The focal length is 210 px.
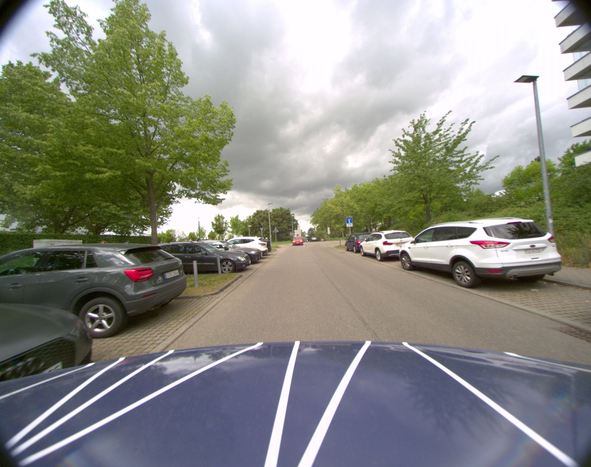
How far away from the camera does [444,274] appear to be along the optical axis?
590 cm

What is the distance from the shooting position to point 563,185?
25.0 ft

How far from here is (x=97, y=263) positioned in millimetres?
3485

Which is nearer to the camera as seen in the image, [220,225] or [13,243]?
[13,243]

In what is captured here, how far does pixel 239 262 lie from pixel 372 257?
326 inches

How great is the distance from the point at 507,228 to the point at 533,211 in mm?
6519

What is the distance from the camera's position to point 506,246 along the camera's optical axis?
4496 mm

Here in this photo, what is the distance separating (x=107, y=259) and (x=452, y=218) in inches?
601

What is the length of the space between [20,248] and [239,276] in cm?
1332

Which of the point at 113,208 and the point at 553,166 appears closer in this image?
the point at 113,208

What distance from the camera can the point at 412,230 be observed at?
1684 centimetres

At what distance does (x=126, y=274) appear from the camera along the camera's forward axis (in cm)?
349

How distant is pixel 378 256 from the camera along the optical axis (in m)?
10.9

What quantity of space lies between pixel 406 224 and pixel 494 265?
14815 mm

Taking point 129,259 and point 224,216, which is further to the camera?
point 224,216

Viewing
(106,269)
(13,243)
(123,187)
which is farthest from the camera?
(13,243)

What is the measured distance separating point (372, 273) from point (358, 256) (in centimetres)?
626

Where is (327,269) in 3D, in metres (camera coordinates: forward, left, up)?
(10.02, -1.53, -1.71)

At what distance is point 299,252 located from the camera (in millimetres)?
20440

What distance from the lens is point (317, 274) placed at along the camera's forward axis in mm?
8915

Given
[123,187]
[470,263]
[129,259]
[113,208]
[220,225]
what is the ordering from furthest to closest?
1. [220,225]
2. [113,208]
3. [123,187]
4. [470,263]
5. [129,259]

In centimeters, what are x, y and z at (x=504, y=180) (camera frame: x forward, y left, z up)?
(4569, -4583, 1161)

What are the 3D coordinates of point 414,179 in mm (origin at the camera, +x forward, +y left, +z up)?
(17522, -9952, 4538)
